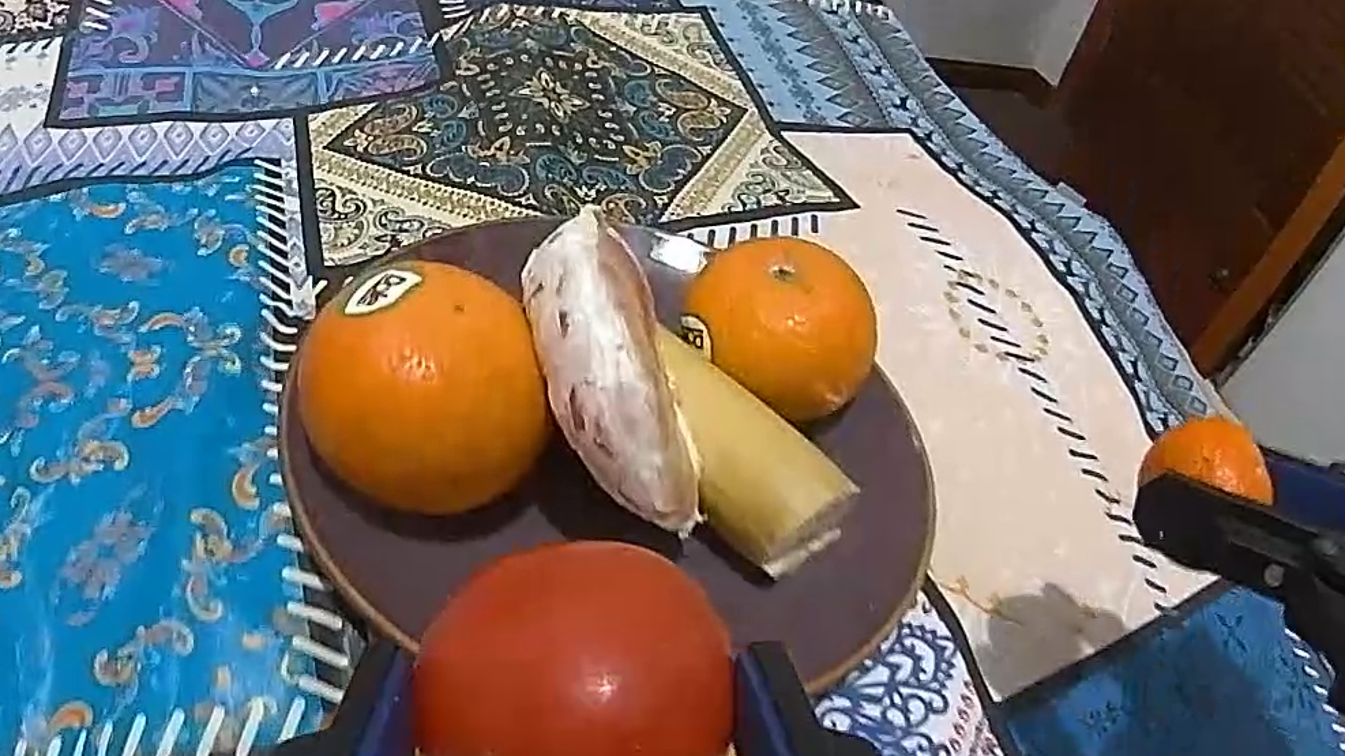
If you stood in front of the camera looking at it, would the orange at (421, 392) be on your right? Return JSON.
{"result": "yes"}
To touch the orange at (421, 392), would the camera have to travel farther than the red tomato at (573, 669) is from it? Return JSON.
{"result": "yes"}
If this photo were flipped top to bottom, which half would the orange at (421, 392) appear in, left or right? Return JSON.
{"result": "left"}
